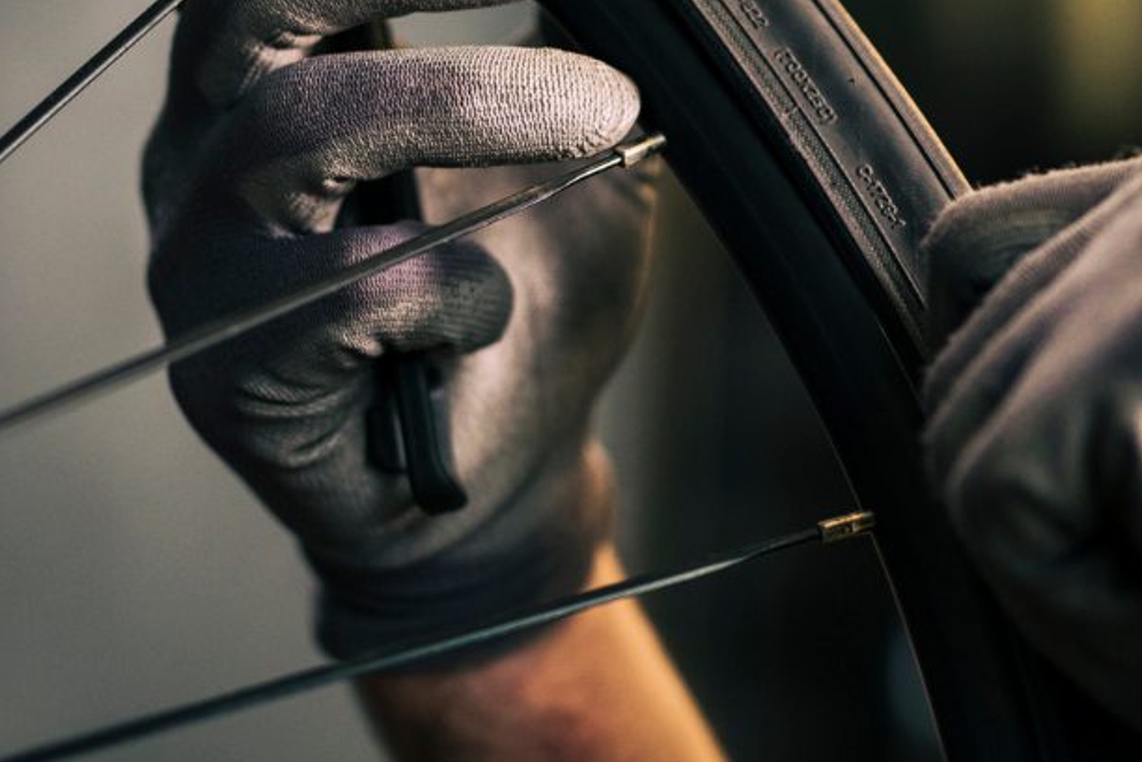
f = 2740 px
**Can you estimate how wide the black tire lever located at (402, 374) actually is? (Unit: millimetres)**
14 mm.

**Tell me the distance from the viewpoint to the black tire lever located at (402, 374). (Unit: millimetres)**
616 mm.

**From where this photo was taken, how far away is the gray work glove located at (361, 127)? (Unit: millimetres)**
579 mm.

